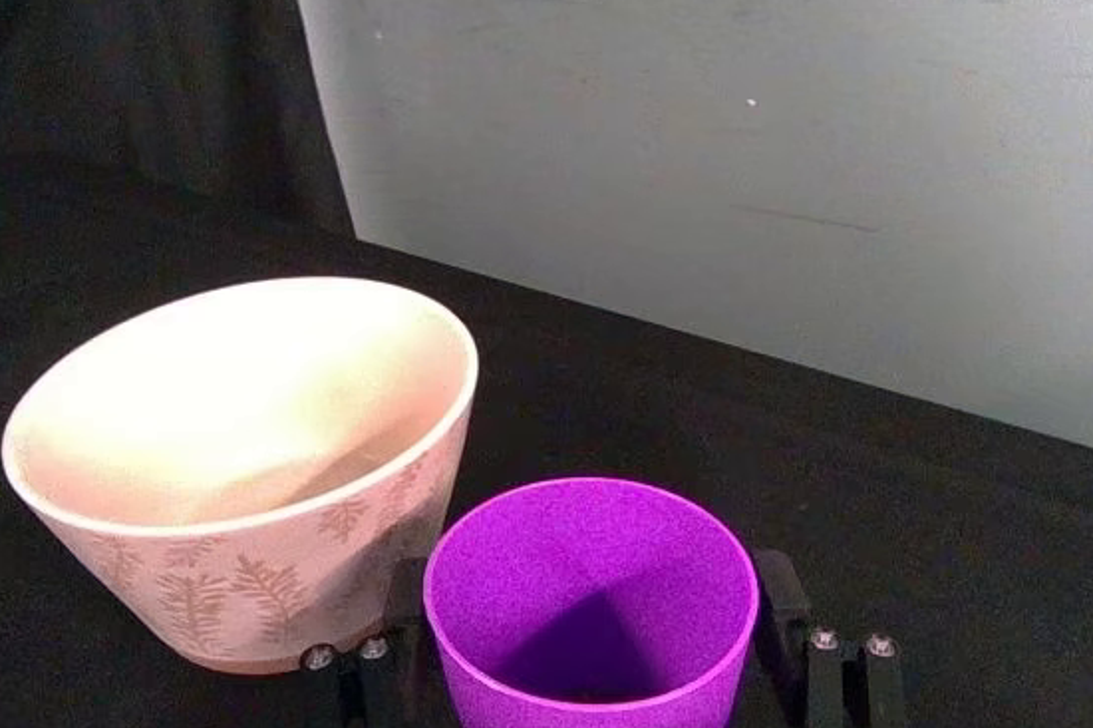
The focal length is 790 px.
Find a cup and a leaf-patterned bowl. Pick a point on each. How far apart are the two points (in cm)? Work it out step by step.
Cup: at (587, 607), depth ≈ 16.4 cm
Leaf-patterned bowl: at (239, 579), depth ≈ 18.8 cm
Difference across the image ≈ 8.2 cm
Depth difference = 18.8 - 16.4 = 2.4 cm
Total distance = sqrt(difference across the image^2 + depth difference^2) = sqrt(8.2^2 + 2.4^2) = 8.5 cm
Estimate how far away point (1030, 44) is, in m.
0.511
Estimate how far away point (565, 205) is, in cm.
77.1
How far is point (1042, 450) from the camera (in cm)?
30.7
